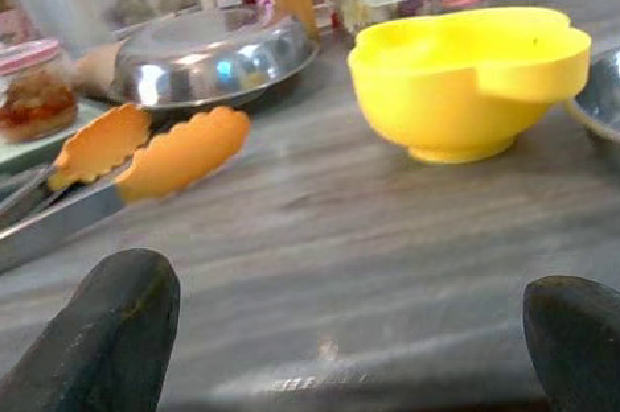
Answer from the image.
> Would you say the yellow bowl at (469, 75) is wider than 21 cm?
no
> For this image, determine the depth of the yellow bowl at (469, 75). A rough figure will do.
23 cm.
